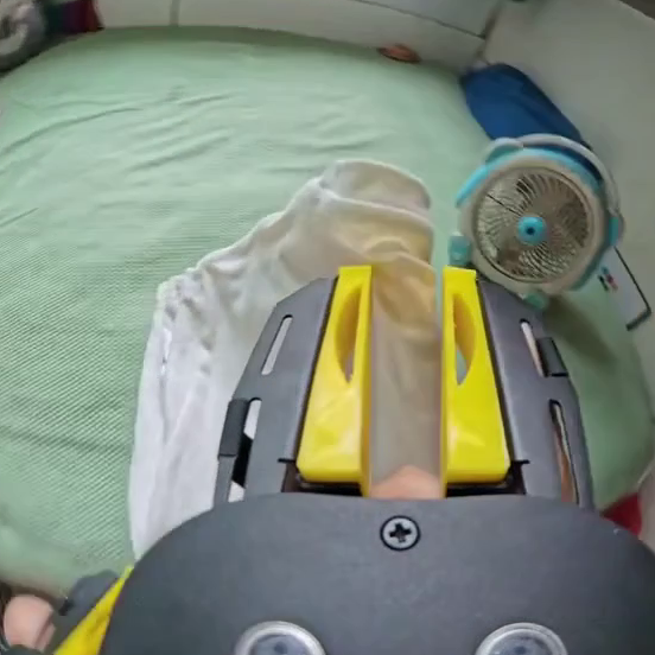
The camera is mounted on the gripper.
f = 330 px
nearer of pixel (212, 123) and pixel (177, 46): pixel (212, 123)
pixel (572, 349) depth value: 0.548 m
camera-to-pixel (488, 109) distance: 0.922 m
